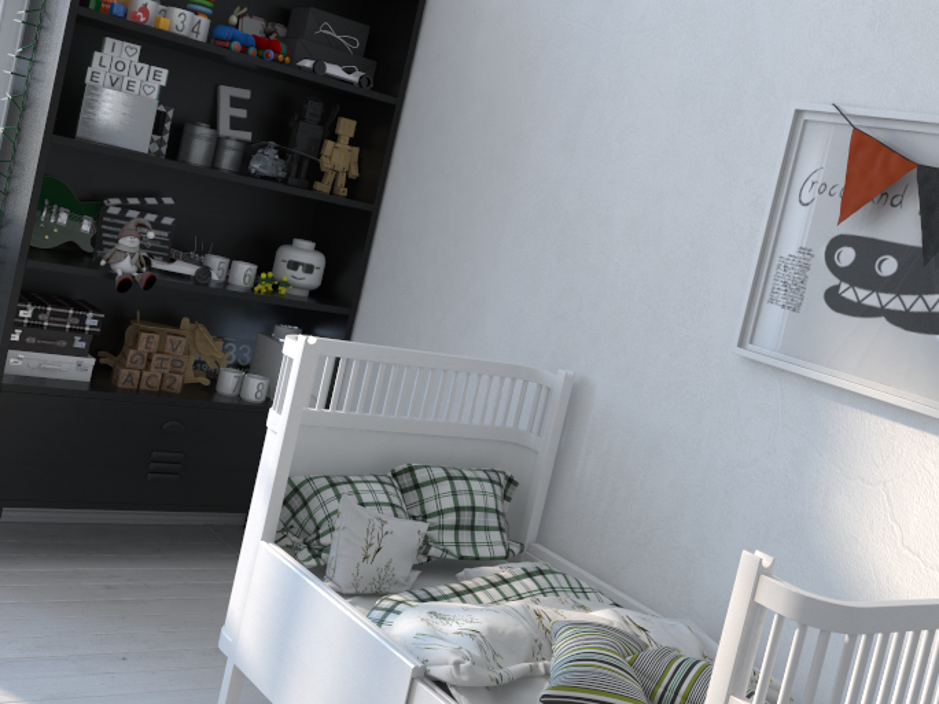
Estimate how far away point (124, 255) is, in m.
2.975
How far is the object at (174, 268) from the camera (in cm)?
322.3
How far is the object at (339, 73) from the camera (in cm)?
335.2
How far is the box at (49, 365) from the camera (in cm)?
312.4
